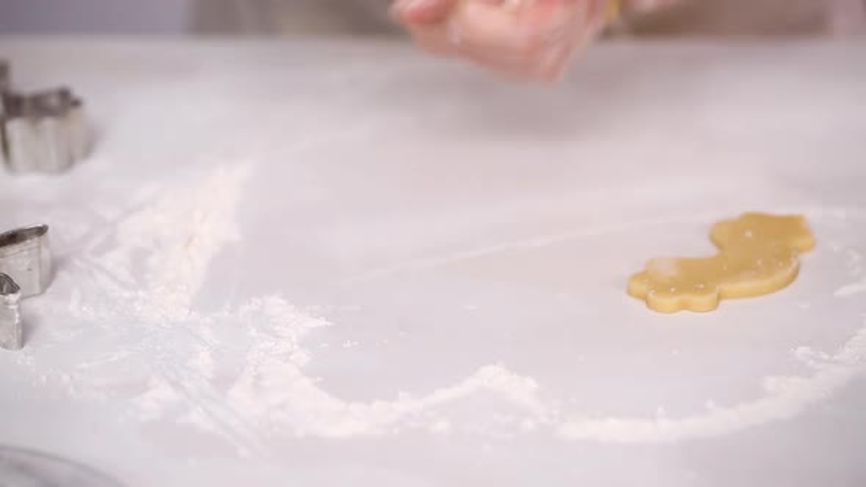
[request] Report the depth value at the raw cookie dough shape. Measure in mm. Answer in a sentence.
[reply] The camera's distance to the raw cookie dough shape comes out to 720 mm.
